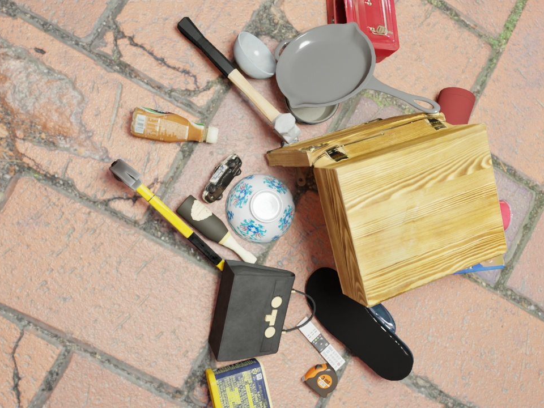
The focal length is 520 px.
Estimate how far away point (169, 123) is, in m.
0.99
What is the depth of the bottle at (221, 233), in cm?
102.6
